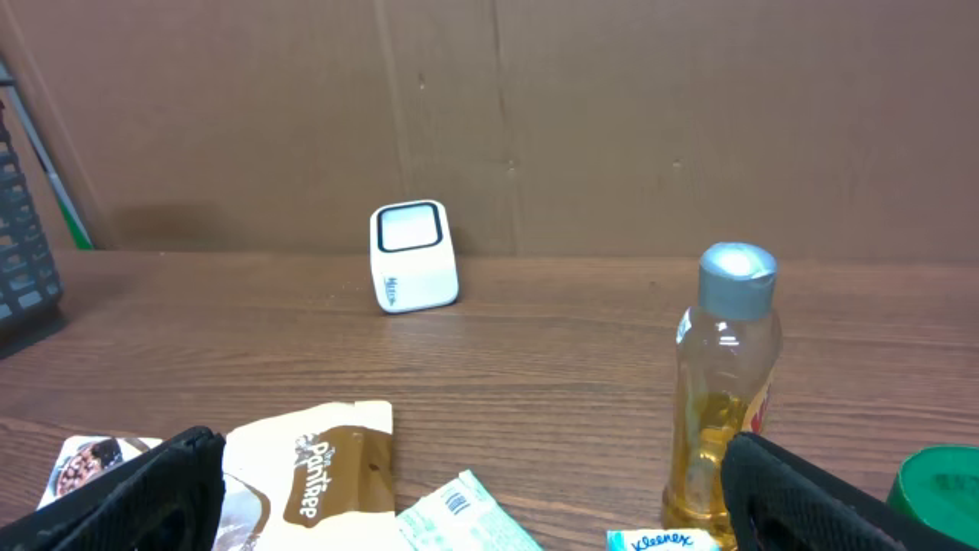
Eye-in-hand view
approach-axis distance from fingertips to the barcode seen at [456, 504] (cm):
13
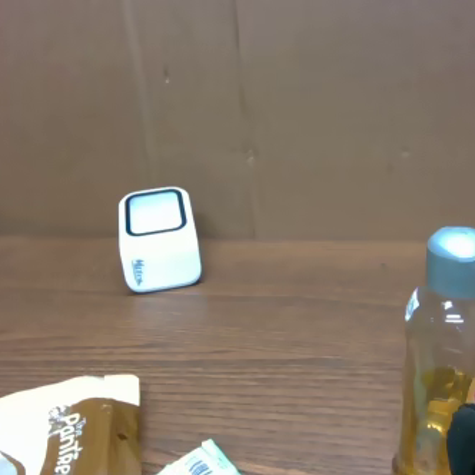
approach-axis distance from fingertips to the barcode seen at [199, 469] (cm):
13
